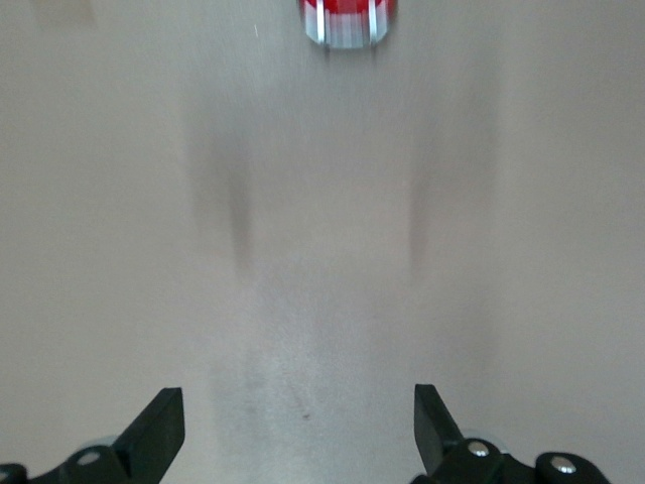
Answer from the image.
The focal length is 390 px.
### What is the true 3D distance from the spot at x=589, y=114 to the spot at x=256, y=418 in m? Format: JSON
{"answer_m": 0.248}

### In this picture, how far from the camera is the spot at x=204, y=447 in m? Format: JSON
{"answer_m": 0.235}

### I need to know which is nearer the camera, the spot at x=256, y=418 or the spot at x=589, y=114. Format: JSON
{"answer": "spot at x=589, y=114"}

### Please compute the straight-line distance between the spot at x=625, y=224 and the spot at x=204, y=447. Use m. Format: JSON
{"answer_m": 0.273}

